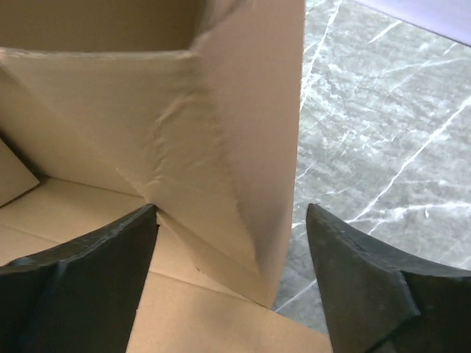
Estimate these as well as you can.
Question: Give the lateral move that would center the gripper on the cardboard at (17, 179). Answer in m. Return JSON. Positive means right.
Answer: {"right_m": -0.205}

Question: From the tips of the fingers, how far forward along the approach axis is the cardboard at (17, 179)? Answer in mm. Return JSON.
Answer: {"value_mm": 85}

